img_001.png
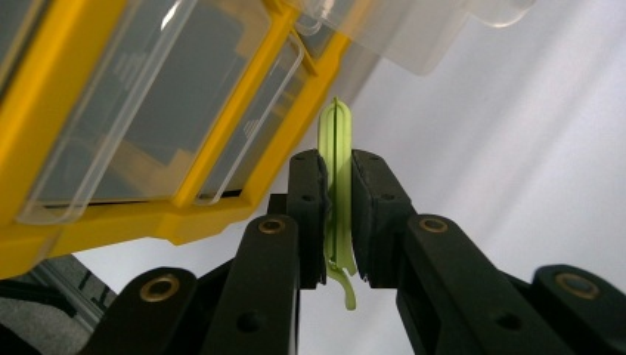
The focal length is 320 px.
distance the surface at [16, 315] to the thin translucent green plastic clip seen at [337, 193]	158.4cm
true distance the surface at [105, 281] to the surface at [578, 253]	42.4cm
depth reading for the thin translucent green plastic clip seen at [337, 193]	10.6cm
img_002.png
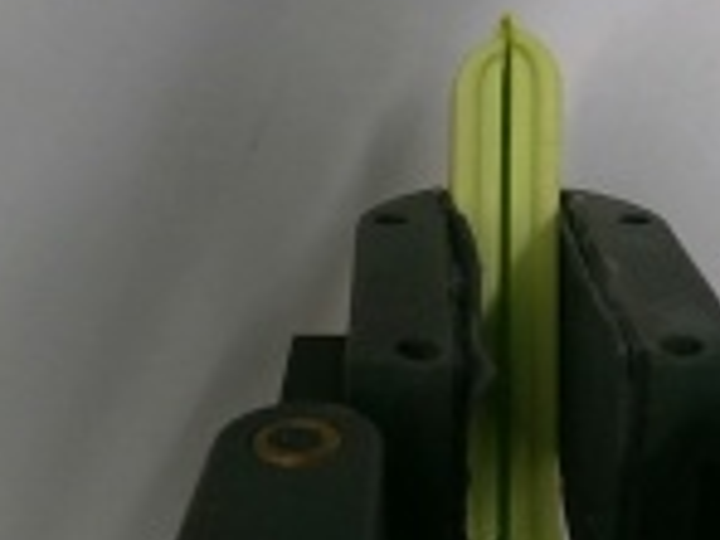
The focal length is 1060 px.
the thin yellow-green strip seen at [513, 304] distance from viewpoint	9.9cm
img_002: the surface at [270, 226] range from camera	13.6cm
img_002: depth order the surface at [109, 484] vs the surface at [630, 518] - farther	The surface at [109, 484]
